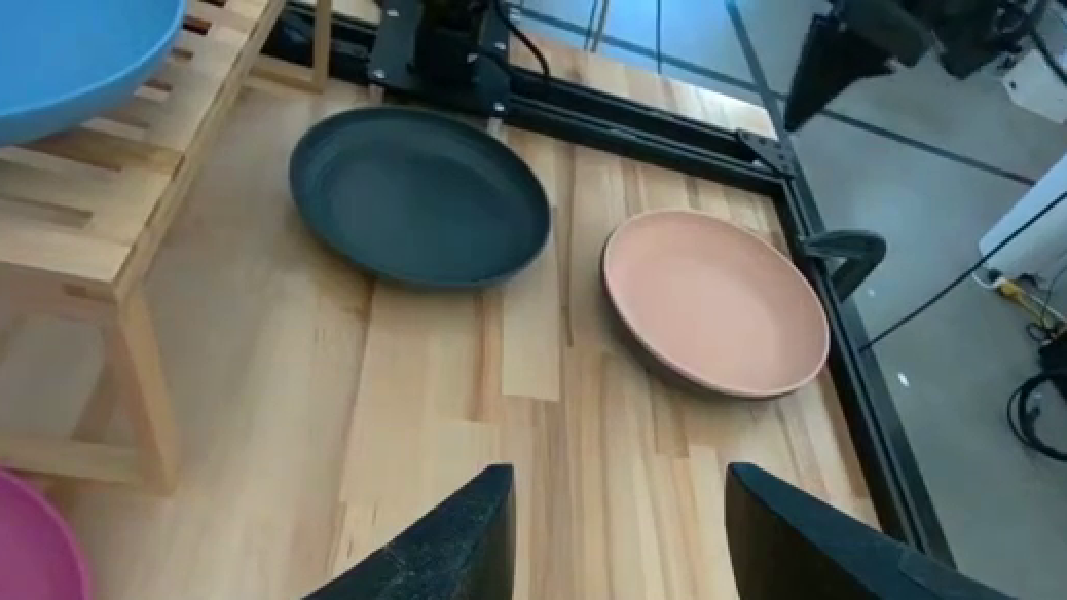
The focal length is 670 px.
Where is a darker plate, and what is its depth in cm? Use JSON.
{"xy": [420, 198], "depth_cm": 52.6}
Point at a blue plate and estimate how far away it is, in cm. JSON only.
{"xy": [27, 64], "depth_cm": 24.4}
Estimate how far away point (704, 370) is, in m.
0.528
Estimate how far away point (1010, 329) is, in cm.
241.0
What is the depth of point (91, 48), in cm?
25.3
